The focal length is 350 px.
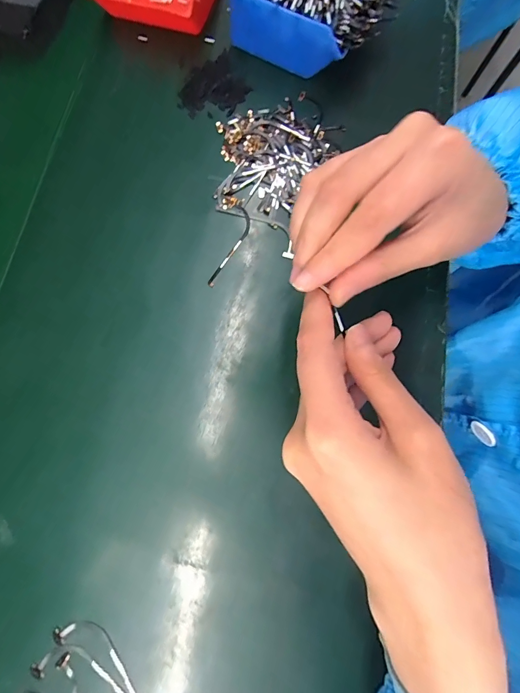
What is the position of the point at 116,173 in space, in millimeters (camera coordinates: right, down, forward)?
(-151, -181, 329)

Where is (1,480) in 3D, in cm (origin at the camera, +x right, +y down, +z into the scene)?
(-21.6, 10.7, 29.0)

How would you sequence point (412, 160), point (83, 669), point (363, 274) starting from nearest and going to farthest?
point (412, 160), point (363, 274), point (83, 669)

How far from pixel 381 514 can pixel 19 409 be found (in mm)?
322

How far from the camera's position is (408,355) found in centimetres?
30.3

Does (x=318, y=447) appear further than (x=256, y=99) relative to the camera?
No

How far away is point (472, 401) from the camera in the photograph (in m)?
0.317

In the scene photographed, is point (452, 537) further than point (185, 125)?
No

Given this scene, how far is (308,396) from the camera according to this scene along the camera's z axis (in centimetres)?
15.0

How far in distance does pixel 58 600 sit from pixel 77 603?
1.4 cm

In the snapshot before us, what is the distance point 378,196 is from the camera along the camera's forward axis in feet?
0.483

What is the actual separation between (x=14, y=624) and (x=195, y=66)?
1.691 feet

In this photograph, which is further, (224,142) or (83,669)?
(224,142)

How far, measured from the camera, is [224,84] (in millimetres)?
332

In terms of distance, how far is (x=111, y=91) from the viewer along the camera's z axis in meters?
0.329

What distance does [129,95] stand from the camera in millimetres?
327

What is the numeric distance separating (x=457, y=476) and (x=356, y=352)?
5.9 cm

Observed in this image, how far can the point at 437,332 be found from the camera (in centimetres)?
31.6

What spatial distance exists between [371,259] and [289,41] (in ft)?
0.956

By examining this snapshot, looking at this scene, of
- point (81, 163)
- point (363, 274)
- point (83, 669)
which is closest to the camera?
point (363, 274)

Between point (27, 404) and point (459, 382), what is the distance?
0.392 meters

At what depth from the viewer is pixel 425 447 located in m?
0.150

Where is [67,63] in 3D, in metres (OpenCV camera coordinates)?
(-0.213, -0.313, 0.325)
